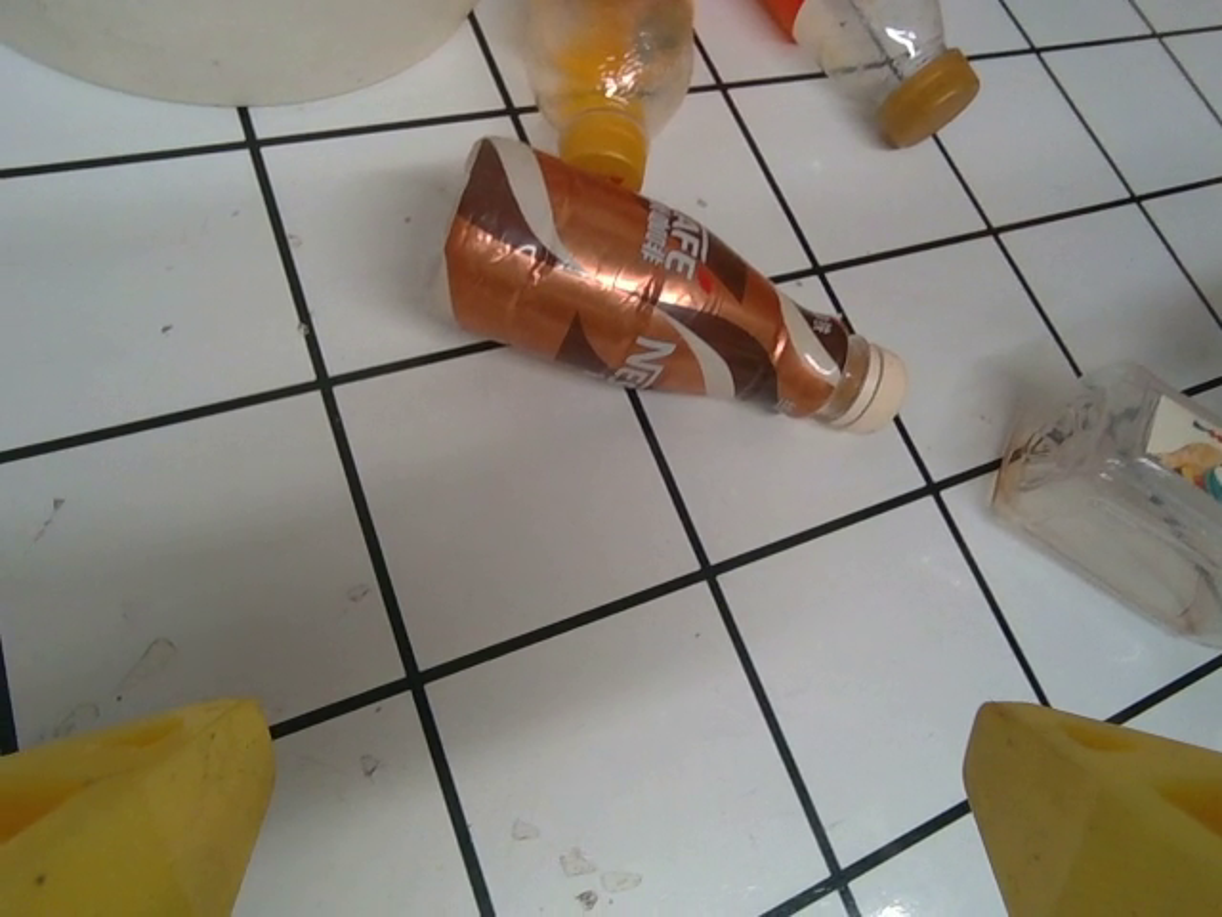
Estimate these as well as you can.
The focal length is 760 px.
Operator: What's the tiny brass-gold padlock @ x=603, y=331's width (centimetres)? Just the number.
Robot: Not in frame
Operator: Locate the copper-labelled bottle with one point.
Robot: x=650, y=306
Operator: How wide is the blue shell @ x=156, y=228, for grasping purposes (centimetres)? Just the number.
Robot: No blue shell in view
